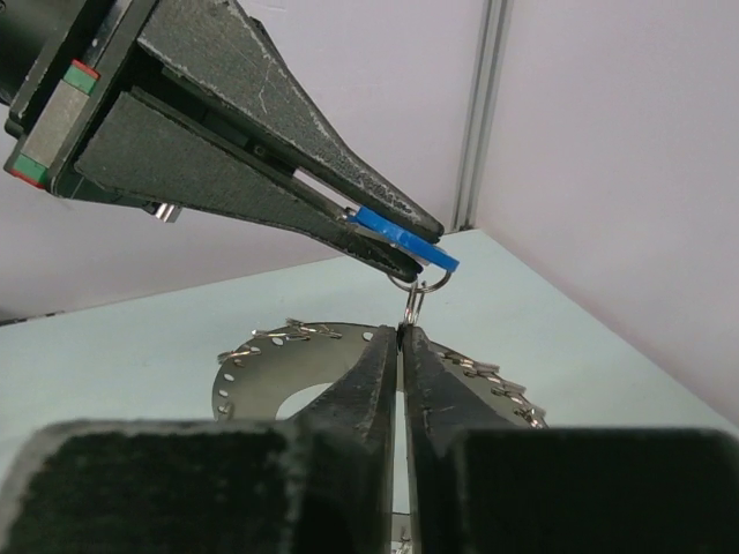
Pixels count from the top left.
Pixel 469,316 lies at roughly 0.659 metres from the camera.
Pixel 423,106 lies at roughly 0.781 metres from the camera.
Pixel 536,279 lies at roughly 0.741 metres from the camera.
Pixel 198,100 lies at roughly 0.120 metres from the camera.
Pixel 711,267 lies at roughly 0.519 metres from the camera.
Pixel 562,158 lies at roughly 0.686 metres from the camera.
